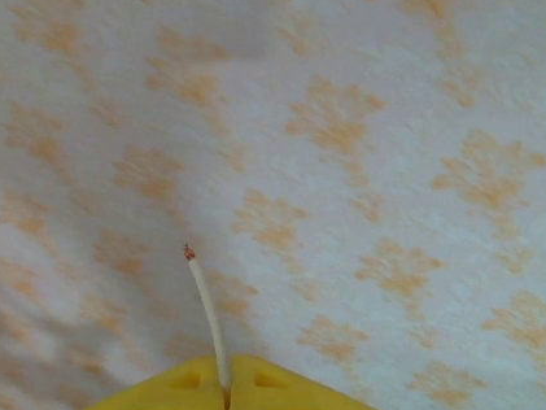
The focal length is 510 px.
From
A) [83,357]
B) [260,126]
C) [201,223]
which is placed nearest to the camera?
[260,126]

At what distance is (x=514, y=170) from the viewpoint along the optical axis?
0.294m

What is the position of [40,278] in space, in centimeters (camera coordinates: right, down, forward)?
(-22.3, 7.1, 47.1)

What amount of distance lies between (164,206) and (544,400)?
319mm

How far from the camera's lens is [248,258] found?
0.388 metres

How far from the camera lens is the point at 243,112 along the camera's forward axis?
1.026 feet

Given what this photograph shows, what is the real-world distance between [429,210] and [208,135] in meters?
0.148

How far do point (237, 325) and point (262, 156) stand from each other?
174 millimetres

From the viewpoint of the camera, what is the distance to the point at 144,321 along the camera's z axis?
0.469 m

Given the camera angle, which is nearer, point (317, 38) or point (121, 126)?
point (317, 38)

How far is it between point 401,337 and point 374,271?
0.224 feet

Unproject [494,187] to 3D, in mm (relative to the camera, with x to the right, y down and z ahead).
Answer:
(128, -10, 304)

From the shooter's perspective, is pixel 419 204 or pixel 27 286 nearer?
pixel 419 204

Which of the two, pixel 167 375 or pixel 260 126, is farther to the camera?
pixel 260 126

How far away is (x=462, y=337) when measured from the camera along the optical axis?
1.252 feet

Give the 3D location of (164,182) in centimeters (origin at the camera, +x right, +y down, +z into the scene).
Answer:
(-7.9, -1.6, 36.2)

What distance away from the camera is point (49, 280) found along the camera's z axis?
46.9 centimetres

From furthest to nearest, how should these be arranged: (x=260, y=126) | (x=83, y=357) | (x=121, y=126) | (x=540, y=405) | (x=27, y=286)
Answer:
(x=83, y=357) → (x=27, y=286) → (x=540, y=405) → (x=121, y=126) → (x=260, y=126)

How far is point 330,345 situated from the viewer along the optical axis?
42.3 centimetres

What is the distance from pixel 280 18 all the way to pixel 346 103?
0.199 feet

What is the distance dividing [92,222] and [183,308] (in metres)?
0.109

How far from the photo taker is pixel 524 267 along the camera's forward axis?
0.332 m

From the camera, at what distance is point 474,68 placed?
0.871 ft
